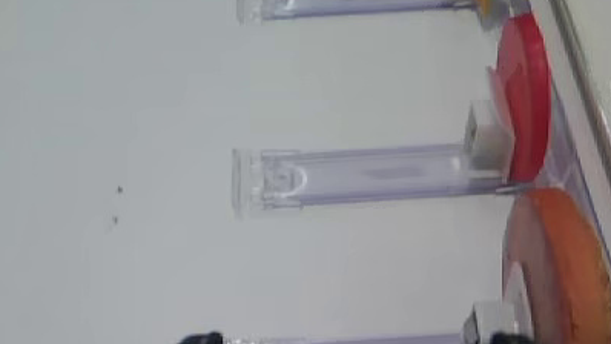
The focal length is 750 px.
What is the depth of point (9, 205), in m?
0.403
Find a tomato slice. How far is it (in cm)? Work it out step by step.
Pixel: (521, 68)
Opposite edges: (517, 16), (535, 177)
Size in pixels = sqrt((535 - 517)**2 + (177 - 16)**2) = 162 px
Actual size ~ 7.8 cm
Depth = focal length * actual size / size in pixels = 750 * 7.8 / 162 = 36.1 cm
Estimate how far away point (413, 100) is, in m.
0.444
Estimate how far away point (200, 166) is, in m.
0.416
